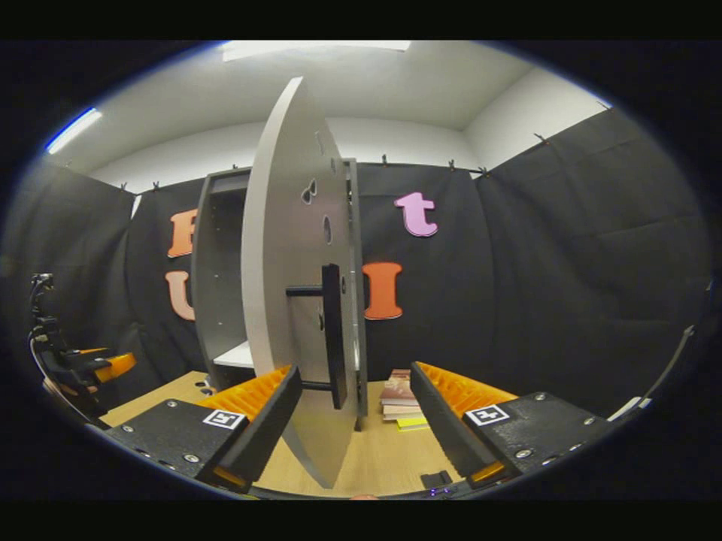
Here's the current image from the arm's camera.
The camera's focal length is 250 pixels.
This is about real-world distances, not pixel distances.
Please compute the straight-line distance between point (485, 397) and point (264, 360). A rough figure will do.
Around 11 cm

Can you tell how far point (485, 397) is from the camera? A rough figure will do.
Around 8 cm

How far away from the viewer does point (229, 288) sit? A rough figure will do.
Around 28 cm

In this picture, how far from the camera is point (389, 173)? A rough figure will do.
Around 117 cm

quick q: point (445, 349) farther from cam than point (264, 360)?
Yes

